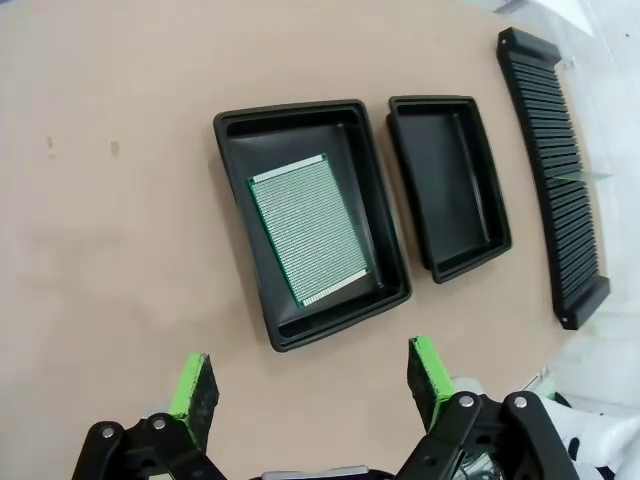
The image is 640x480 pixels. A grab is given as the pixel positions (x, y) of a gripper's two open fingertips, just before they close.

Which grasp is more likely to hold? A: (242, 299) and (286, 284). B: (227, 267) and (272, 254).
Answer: B

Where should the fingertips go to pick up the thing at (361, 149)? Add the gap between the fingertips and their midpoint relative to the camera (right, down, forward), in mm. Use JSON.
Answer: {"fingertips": [[219, 266], [279, 255]], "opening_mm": 50, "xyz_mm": [-54, 12, 284]}

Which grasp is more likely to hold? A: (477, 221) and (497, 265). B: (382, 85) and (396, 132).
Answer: A

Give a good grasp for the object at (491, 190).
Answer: [[423, 85], [436, 128]]

